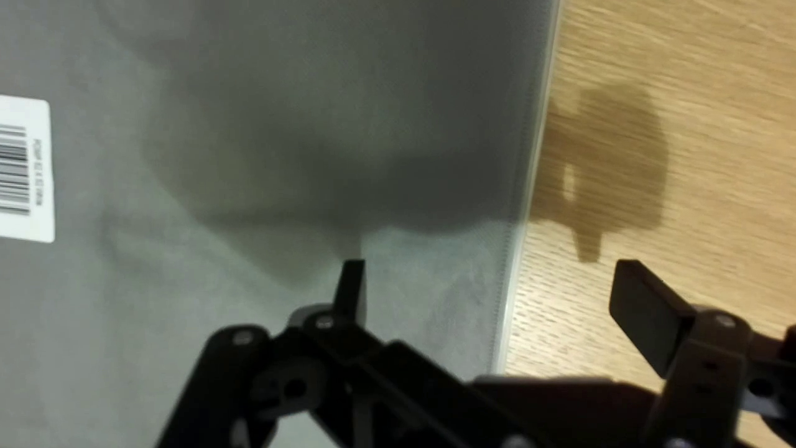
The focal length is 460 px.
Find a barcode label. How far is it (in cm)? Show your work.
Pixel: (26, 142)
Endpoints: (27, 98), (27, 239)
Size in the image = 239 - 98 = 141 px
Real size: about 5.6 cm
Distance = focal length * real size / size in the image = 460 * 5.6 / 141 = 18.3 cm
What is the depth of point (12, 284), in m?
0.19
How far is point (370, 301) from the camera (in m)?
0.19
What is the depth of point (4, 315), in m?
0.20
